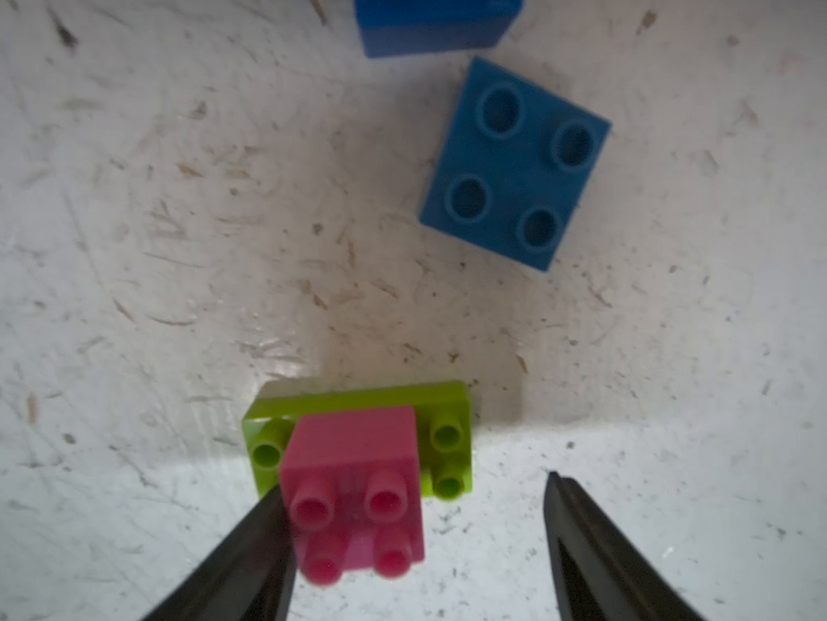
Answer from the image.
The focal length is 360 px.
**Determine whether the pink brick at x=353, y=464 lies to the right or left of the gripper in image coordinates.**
left

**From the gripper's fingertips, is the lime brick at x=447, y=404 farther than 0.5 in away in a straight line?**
yes

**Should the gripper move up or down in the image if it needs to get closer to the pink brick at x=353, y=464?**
up

